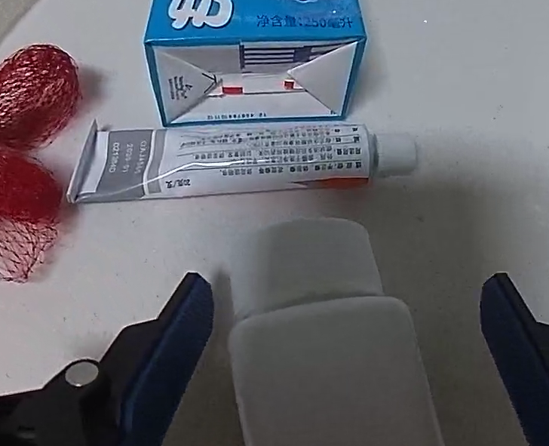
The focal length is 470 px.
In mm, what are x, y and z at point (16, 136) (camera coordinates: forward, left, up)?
(136, 87, 25)

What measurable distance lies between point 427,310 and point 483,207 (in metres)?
0.04

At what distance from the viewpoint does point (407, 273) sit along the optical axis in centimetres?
13.8

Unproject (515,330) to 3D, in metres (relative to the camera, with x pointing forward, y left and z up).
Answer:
(0.086, -0.049, -0.024)

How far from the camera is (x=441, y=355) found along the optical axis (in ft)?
0.42

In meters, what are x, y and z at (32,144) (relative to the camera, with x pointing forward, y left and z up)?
(0.147, 0.086, 0.024)

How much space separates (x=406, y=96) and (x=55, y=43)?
0.488 ft

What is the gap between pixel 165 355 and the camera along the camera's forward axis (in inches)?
3.63

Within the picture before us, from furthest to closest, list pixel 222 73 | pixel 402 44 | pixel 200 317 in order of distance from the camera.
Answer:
pixel 402 44
pixel 222 73
pixel 200 317

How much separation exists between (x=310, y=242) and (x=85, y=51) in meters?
0.13

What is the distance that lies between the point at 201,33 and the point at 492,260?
0.11m

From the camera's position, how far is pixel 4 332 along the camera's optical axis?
129 mm

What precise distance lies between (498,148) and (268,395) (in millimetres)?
124

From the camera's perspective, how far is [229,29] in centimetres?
12.1

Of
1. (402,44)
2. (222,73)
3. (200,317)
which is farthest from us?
(402,44)

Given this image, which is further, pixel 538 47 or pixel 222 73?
pixel 538 47

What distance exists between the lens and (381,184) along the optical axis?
15.0 cm

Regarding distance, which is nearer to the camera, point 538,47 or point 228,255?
point 228,255

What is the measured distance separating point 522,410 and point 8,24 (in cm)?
23.9

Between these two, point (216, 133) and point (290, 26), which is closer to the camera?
point (290, 26)

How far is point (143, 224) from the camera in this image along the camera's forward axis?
0.14 m

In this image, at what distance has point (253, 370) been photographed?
0.09 metres

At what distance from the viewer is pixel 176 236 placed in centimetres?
14.3
